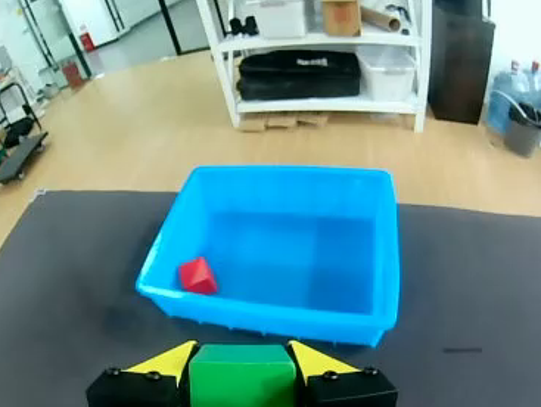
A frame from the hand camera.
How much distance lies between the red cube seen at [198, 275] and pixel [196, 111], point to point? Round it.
2.0 m
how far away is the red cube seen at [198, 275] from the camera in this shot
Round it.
0.3 m
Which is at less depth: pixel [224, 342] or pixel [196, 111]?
Pixel [224, 342]
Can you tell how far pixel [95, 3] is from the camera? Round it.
2.8 m
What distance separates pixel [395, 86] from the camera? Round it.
1.5 m
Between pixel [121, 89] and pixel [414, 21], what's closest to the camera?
Pixel [414, 21]
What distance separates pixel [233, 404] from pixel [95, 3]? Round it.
4.3 m
